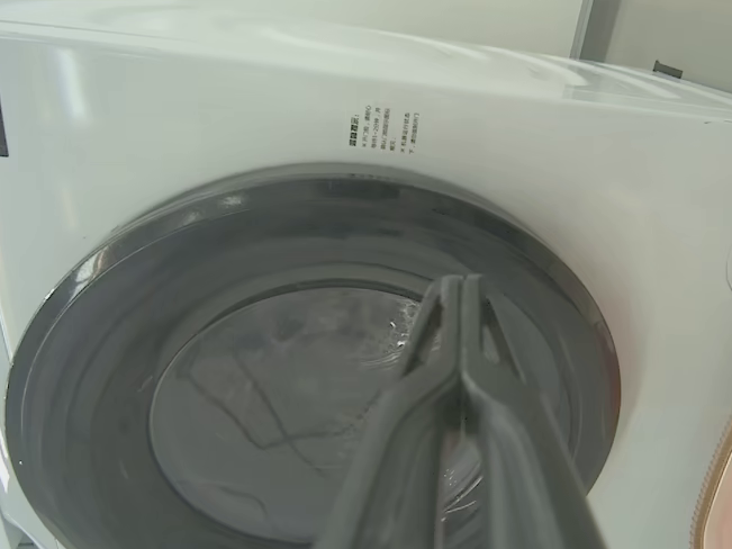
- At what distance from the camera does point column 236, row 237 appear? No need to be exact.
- 41 cm.
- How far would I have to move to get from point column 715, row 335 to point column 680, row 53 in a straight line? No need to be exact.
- 48 cm.
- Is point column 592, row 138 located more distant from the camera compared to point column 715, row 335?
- No.
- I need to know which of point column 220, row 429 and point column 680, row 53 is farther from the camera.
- Point column 680, row 53.
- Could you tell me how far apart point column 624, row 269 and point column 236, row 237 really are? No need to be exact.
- 30 cm.
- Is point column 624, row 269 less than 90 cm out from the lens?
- Yes.
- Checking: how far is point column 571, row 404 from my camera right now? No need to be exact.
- 45 cm.
